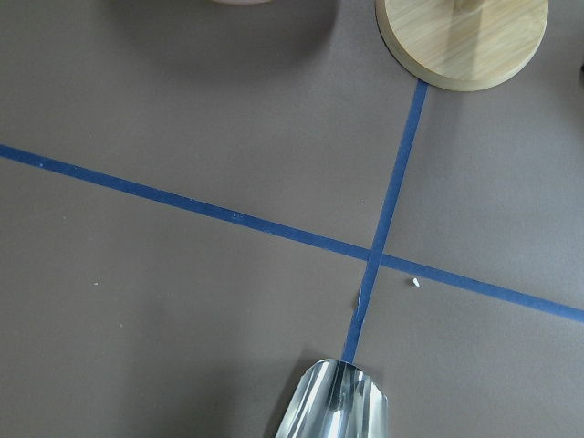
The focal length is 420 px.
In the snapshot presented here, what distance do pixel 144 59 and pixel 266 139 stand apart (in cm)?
12.3

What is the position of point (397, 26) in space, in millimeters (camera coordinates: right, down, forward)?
(88, -161, 355)

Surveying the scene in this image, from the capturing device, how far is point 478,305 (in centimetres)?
35.5

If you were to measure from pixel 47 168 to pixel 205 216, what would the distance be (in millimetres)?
135

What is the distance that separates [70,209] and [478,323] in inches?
13.81

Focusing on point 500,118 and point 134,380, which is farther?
point 500,118

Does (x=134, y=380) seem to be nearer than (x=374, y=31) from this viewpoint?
Yes

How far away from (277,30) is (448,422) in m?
0.359

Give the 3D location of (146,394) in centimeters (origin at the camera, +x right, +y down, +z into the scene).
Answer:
(-11.8, 14.2, 33.9)

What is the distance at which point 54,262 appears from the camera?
342mm

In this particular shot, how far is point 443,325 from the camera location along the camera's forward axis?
352 mm

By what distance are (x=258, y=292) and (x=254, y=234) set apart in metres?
0.048

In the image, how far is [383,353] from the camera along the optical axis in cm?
34.9

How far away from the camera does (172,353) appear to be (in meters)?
0.342

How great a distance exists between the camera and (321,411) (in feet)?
1.078

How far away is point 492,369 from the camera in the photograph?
35.2 cm

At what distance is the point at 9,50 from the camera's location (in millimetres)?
352

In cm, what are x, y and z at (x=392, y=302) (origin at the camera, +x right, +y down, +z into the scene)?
(8.3, 7.1, 35.1)

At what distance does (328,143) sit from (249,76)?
0.089 m

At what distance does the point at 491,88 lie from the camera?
368 mm
